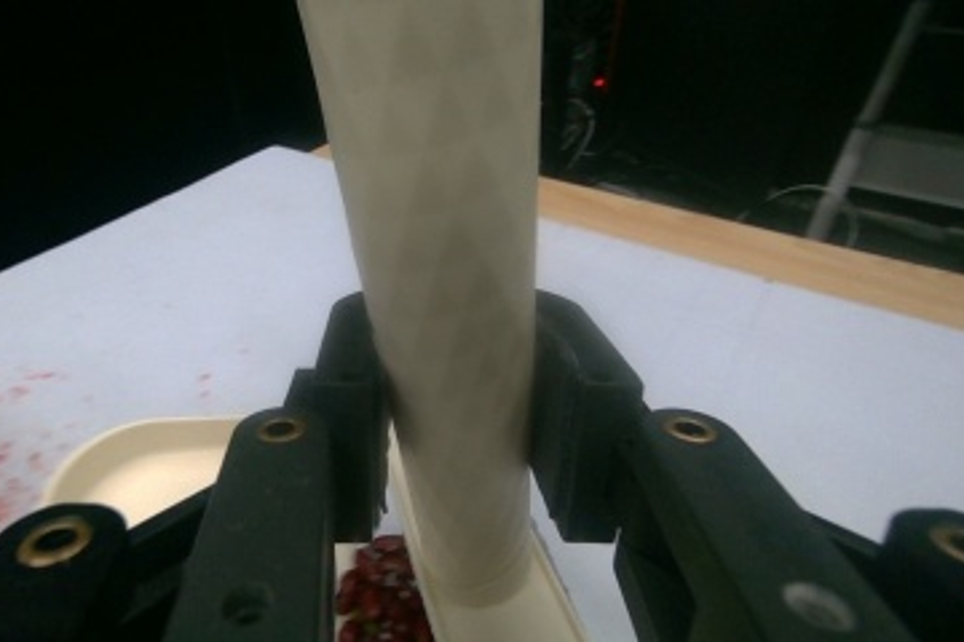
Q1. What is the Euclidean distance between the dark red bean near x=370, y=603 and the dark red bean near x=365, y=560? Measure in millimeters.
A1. 16 millimetres

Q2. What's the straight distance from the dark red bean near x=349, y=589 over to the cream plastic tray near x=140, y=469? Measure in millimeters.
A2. 96 millimetres

